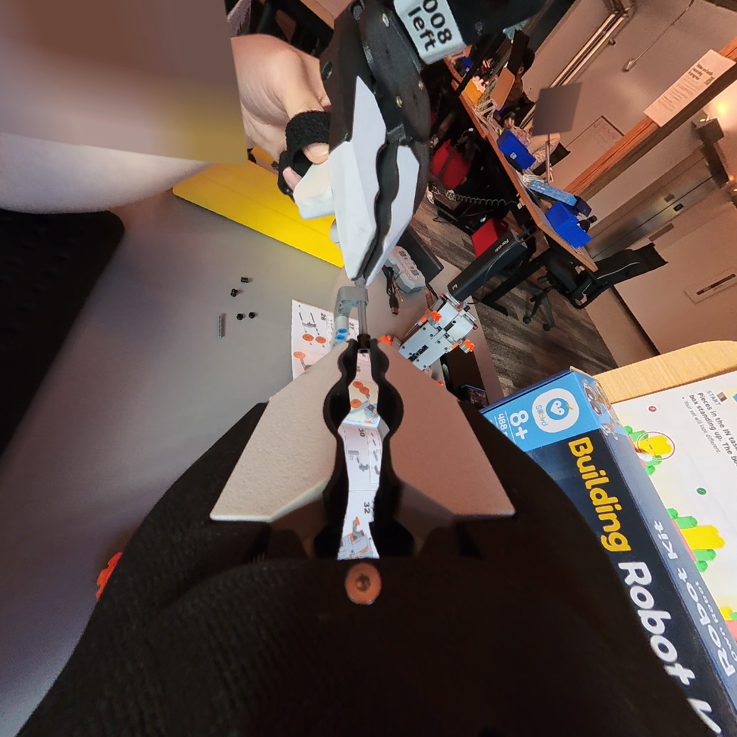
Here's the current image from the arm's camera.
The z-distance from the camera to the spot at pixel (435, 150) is 3.675 meters.
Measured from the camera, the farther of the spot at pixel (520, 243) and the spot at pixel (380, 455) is the spot at pixel (520, 243).
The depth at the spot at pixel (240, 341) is 0.374 meters.
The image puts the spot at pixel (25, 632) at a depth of 0.193 meters.
